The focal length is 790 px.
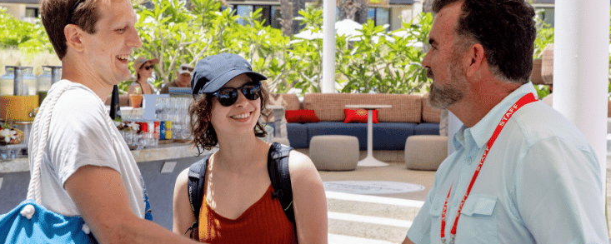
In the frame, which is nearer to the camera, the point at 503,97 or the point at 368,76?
the point at 503,97

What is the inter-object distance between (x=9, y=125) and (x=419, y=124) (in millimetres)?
9274

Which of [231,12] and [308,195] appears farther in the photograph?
[231,12]

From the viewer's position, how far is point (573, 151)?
1.45m

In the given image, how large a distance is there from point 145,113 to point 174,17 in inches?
326

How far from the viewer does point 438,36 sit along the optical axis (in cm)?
172

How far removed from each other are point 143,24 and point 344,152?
4.07 meters

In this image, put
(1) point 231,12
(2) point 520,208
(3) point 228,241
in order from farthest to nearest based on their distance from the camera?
(1) point 231,12
(3) point 228,241
(2) point 520,208

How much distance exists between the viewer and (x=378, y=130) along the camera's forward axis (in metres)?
12.3

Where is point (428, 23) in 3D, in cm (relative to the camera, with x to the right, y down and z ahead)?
(226, -180, 1468)

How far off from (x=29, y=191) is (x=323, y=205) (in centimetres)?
91

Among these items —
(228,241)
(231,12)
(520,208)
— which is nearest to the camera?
(520,208)

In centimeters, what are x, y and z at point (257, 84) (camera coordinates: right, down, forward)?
(-14, -11, 232)

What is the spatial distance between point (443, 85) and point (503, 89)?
12 cm

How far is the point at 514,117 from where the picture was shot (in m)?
1.56

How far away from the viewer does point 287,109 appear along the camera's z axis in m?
13.0

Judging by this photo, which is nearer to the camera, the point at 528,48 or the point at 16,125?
the point at 528,48

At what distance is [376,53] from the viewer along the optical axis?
14835mm

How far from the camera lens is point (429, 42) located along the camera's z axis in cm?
181

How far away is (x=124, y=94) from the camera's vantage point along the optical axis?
11.3m

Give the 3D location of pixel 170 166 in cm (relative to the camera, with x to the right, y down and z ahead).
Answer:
(-81, 27, 476)

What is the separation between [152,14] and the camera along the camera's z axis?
12.9 m

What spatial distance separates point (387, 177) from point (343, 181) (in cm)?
76
